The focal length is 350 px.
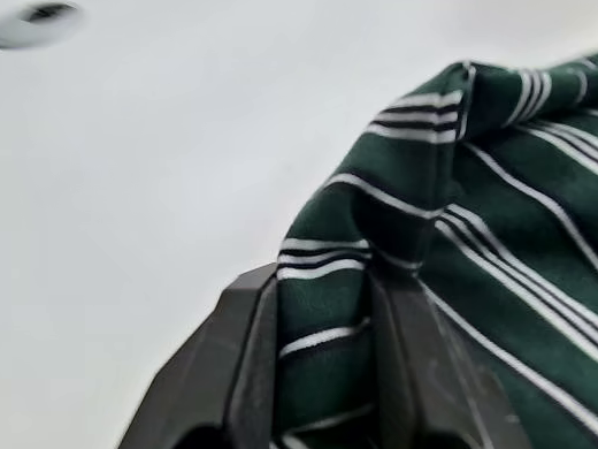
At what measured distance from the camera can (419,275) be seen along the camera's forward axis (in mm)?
92

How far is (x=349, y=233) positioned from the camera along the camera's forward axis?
0.09 meters

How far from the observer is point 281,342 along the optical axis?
0.08 metres

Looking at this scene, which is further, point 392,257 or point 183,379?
point 392,257

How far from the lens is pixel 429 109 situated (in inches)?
3.36

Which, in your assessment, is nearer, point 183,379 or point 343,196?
point 183,379

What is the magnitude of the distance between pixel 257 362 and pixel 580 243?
98mm

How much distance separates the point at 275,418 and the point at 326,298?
29mm

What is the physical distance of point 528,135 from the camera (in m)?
0.12

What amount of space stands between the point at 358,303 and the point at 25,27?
27.8 centimetres

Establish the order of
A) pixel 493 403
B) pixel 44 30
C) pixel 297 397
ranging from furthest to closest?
pixel 44 30, pixel 297 397, pixel 493 403

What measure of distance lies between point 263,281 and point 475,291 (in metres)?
0.06

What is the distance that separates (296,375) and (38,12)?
0.29 metres

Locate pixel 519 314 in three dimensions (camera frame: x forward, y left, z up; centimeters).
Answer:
(8.9, -5.8, -2.4)

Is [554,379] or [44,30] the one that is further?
[44,30]

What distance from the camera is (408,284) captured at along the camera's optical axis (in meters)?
0.08

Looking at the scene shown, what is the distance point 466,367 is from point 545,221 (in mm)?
67

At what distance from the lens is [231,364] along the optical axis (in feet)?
0.20

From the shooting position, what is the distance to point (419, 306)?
0.232ft

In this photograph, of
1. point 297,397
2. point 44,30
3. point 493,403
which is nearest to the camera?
point 493,403

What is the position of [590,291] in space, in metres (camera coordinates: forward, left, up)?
(0.091, -0.079, -0.018)

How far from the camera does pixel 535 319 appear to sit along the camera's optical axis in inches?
3.44

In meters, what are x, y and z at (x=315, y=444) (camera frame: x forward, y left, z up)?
(0.076, -0.004, -0.049)
